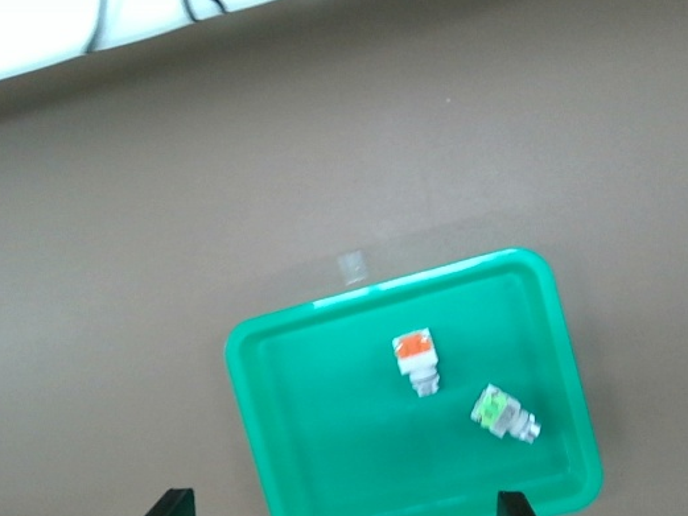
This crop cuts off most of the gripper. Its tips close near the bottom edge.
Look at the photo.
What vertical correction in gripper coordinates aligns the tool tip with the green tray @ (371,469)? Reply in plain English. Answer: Move 5.5 inches down.
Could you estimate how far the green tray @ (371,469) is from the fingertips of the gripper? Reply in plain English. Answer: Approximately 15.3 inches.
